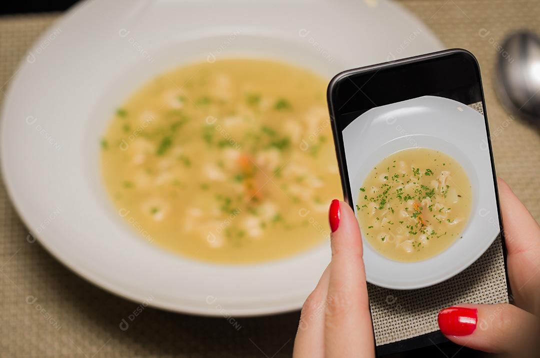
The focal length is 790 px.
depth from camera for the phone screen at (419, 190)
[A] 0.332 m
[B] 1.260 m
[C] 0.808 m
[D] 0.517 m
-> [A]
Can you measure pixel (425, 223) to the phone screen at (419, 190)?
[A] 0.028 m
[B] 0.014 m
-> [B]
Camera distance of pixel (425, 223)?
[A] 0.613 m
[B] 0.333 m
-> [B]
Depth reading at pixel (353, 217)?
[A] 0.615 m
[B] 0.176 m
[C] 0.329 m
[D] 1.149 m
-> [C]
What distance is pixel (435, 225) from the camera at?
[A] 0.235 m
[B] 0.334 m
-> [B]
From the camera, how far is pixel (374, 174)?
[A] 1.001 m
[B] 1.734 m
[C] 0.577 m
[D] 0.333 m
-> [D]
